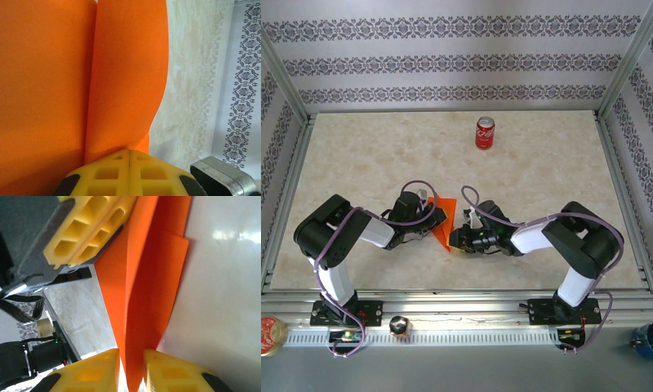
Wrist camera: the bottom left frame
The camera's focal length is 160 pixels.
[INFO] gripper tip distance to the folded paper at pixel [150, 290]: 4.1 cm.
